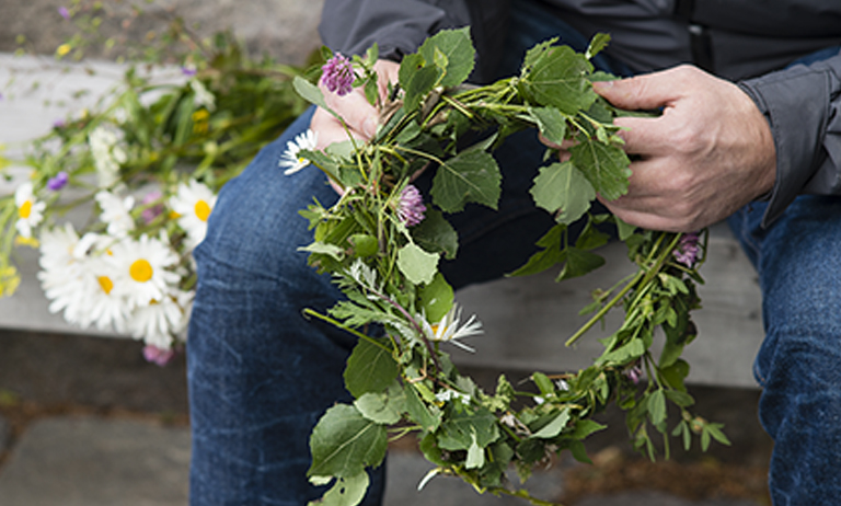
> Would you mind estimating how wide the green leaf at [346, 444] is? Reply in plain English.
Somewhere near 5.0 centimetres.
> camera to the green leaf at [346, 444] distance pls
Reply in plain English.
It's roughly 63.1 centimetres from the lens.
